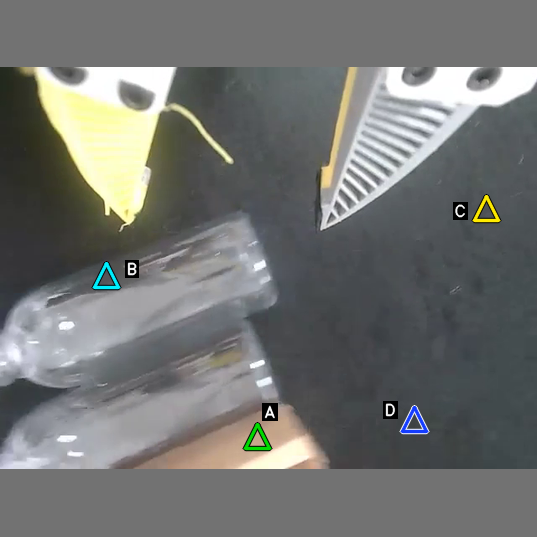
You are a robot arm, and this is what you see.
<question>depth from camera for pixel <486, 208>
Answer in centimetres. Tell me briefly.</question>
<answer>Estimated at 20.6cm.</answer>
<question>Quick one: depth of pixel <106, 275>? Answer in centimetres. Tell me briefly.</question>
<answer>Estimated at 17.3cm.</answer>
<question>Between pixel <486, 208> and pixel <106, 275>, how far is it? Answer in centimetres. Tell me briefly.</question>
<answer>Straight line: 19.5cm.</answer>
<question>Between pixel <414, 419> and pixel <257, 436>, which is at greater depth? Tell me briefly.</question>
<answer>Pixel <414, 419> is the farther one.</answer>
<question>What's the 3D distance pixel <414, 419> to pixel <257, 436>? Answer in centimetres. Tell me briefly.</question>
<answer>About 9.6cm, straight-line.</answer>
